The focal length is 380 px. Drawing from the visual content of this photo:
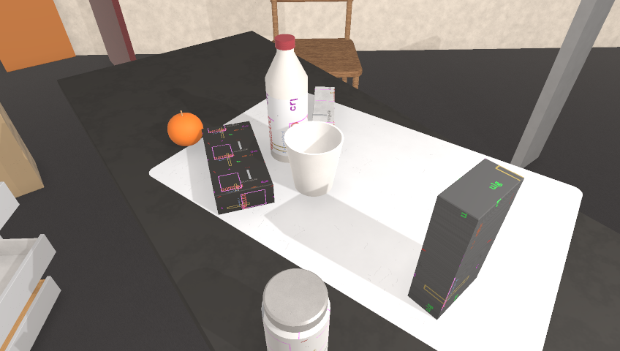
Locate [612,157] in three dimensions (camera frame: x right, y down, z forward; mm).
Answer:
(1595, -95, 2021)

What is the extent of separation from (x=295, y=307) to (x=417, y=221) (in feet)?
0.942

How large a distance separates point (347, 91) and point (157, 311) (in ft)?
3.364

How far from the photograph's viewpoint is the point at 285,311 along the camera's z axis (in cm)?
33.9

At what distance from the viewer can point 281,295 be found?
0.351 m

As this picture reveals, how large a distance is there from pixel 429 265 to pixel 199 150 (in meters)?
0.459

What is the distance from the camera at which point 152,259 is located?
151.1cm

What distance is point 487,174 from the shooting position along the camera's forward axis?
15.11 inches

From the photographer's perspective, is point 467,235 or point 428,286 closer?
point 467,235

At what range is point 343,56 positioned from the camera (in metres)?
1.882

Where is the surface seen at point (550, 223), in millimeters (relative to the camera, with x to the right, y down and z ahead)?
(354, 71, 564)

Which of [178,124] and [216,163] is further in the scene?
[178,124]

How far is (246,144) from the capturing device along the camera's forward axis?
0.647 metres

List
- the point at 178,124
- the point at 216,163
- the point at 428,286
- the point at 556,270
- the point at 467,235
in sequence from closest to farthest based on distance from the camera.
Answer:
the point at 467,235 → the point at 428,286 → the point at 556,270 → the point at 216,163 → the point at 178,124

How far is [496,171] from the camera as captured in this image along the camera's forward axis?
387 millimetres

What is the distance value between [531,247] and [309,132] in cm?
35.9

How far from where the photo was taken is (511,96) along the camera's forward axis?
2524 millimetres

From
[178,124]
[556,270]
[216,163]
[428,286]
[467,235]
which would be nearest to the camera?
[467,235]

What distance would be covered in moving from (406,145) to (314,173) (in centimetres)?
23.4

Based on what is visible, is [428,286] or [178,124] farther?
[178,124]

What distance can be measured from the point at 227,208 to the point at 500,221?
36.5cm

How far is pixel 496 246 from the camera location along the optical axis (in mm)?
531

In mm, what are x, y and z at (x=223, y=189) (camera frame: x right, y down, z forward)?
(-127, 20, 562)
